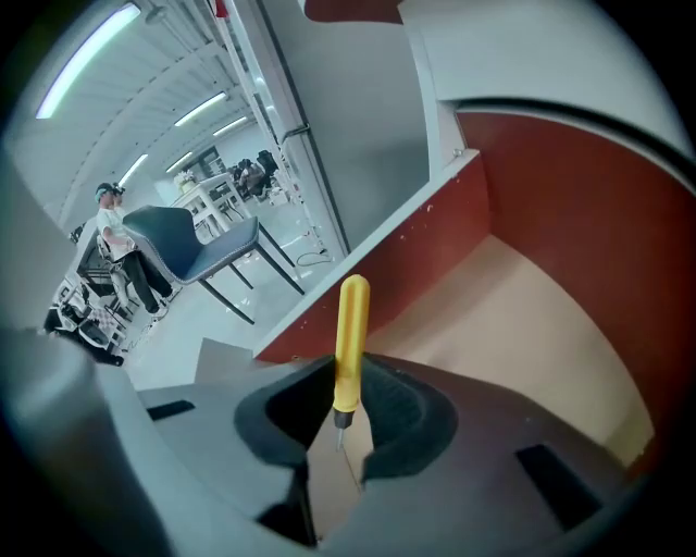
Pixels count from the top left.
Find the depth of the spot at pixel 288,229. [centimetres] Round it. Somewhere near 165 centimetres.
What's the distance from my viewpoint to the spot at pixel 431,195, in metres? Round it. The depth is 0.10 metres.
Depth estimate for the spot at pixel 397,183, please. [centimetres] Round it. 48 centimetres.
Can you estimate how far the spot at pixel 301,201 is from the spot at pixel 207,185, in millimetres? About 973 millimetres apart.
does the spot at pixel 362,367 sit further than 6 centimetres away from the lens Yep
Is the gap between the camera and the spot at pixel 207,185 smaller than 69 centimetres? Nope
